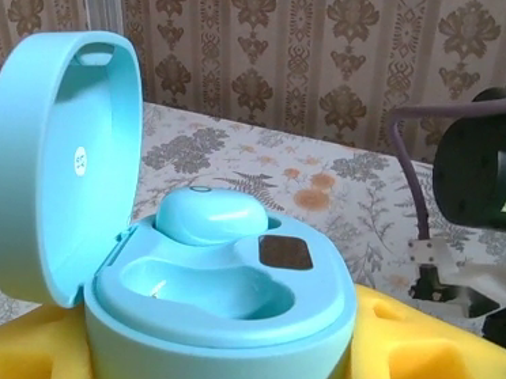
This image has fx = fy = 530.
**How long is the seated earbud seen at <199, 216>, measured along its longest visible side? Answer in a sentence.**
A ruler laid along the seated earbud seen at <199, 216> would read about 2.1 centimeters.

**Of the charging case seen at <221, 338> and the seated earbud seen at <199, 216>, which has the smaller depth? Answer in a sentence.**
Of the charging case seen at <221, 338> and the seated earbud seen at <199, 216>, the camera is closer to the charging case.

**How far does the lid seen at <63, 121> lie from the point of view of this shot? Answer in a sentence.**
The camera is separated from the lid seen at <63, 121> by 8.6 centimeters.

